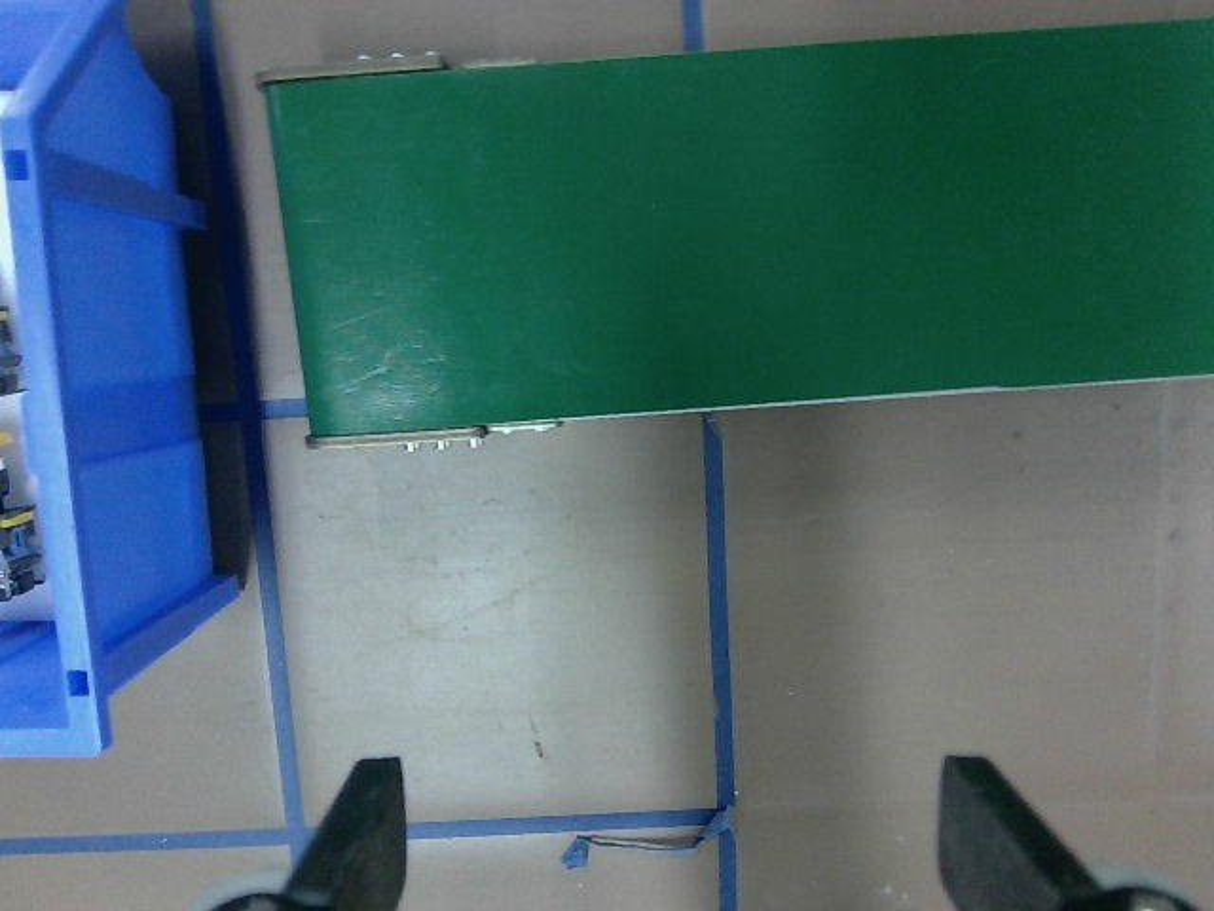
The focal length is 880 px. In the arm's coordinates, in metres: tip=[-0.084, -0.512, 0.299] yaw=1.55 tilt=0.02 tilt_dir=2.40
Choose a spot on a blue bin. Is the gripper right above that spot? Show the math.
Blue bin: at (110, 454)
Where the gripper would land: (631, 511)
Error right in the picture ≈ -0.219 m
Error up in the picture ≈ 0.044 m
Picture right, in the arm's axes = (cos(yaw), sin(yaw)) = (cos(1.55), sin(1.55)) = (0.021, 1.000)
Picture up, in the arm's axes = (-sin(yaw), cos(yaw)) = (-1.000, 0.021)
Move = error right × picture right + error up × picture up = -0.219 × (0.021, 1.000) + 0.044 × (-1.000, 0.021) = (-0.049, -0.218) m
Target = tip + move = (-0.084, -0.512) + (-0.049, -0.218) = (-0.133, -0.730) m
Length of the move = √((-0.049)² + (-0.218)²) = 0.223 m
Lined up (within 0.02 m)? 0.223 ≥ 0.02, so no
